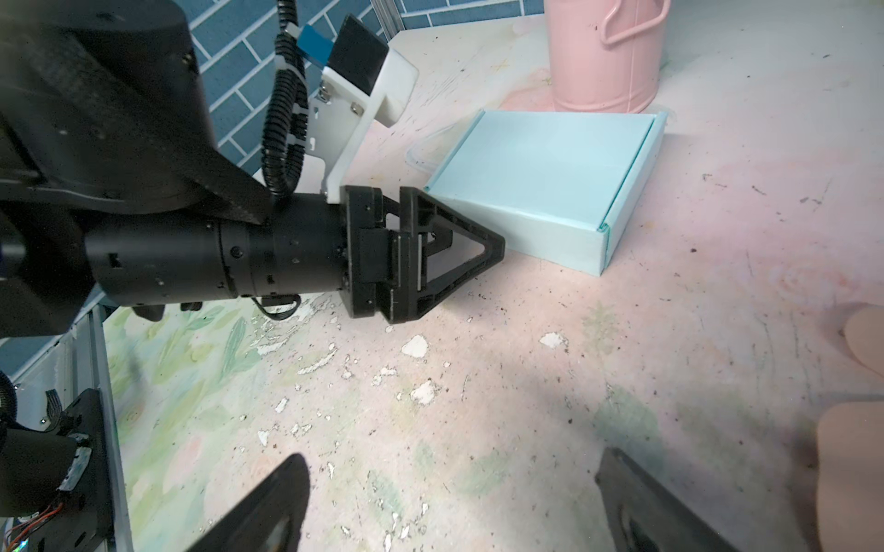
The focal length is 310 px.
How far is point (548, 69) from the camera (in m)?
0.37
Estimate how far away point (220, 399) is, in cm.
29.4
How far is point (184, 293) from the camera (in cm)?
15.4
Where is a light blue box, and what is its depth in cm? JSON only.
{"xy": [544, 175], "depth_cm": 22.7}
